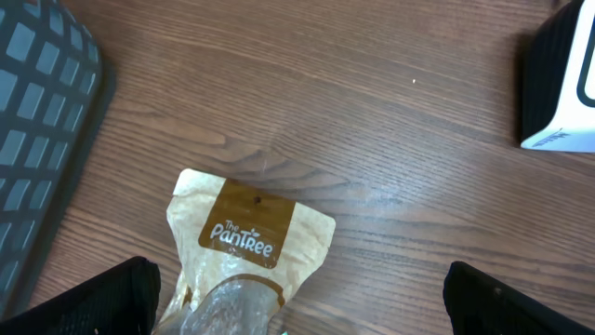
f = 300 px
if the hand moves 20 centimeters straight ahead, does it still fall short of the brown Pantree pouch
nope
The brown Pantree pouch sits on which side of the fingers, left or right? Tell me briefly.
Left, I think.
